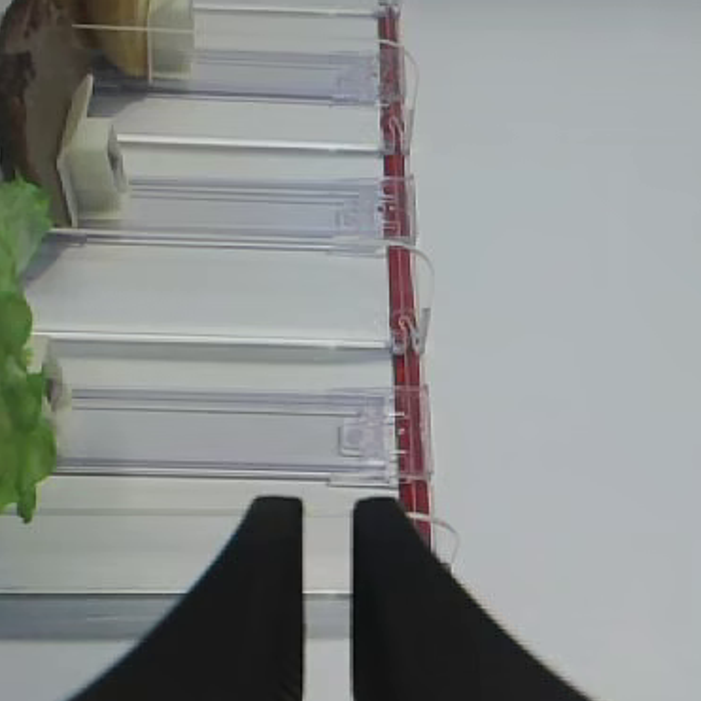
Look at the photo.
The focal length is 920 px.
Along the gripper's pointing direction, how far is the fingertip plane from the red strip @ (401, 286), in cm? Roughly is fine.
approx. 26 cm

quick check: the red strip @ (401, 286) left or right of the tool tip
right

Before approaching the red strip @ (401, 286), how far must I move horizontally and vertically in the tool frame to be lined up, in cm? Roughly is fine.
right 3 cm / down 5 cm

